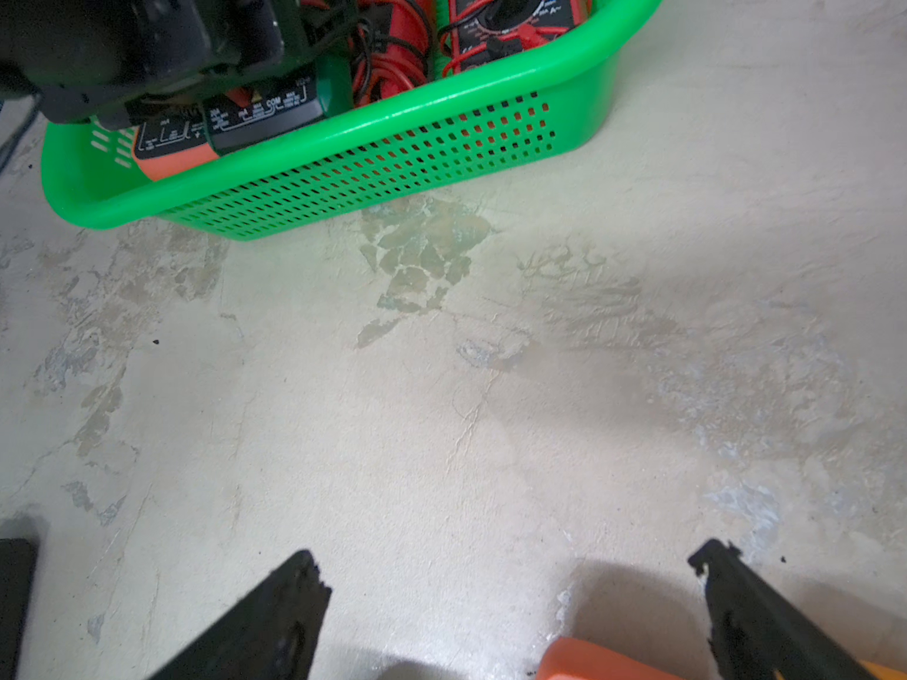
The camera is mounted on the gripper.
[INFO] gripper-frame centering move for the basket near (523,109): Right: 0.5 centimeters, up: 10.0 centimeters.
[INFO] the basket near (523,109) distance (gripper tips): 19.8 centimeters.
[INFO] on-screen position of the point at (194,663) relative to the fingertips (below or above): Below.
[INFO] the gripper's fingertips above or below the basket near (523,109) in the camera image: Below.
